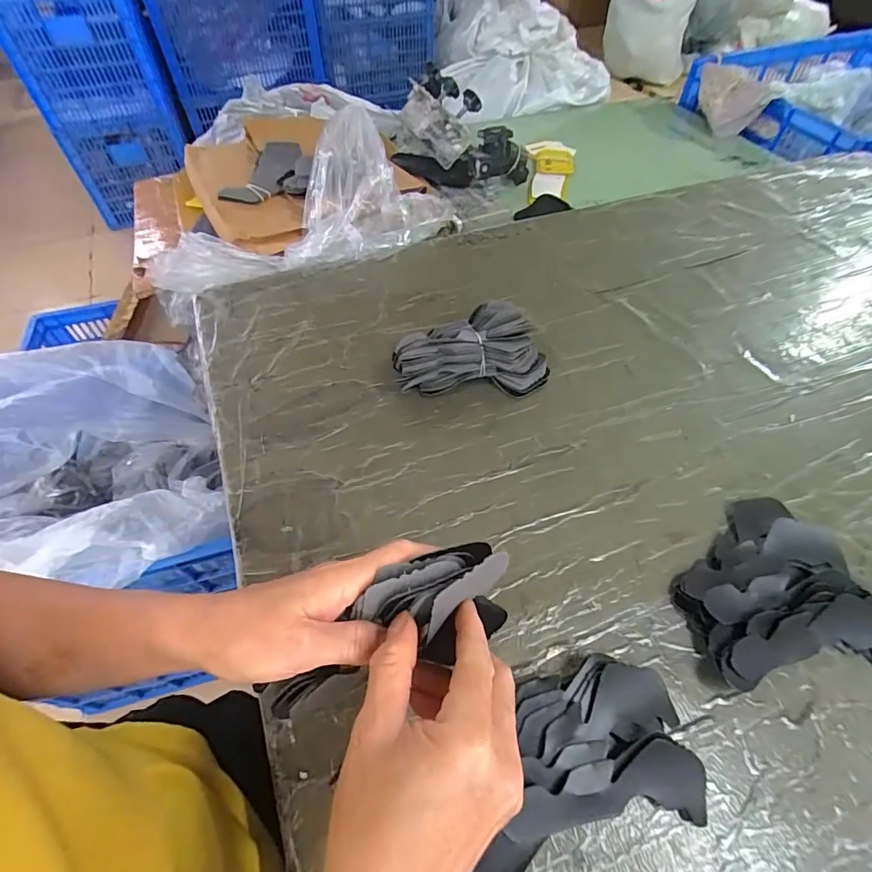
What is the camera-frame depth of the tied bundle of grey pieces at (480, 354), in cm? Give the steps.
Edge pixels: (392, 354), (545, 356)
True size across the view ≈ 16.9 cm
Apparent size = √((545 - 392)² + (356 - 354)²) = 153 px
Focal length ≈ 460 px
Distance = focal length × true size / apparent size = 460 × 16.9 / 153 = 50.8 cm
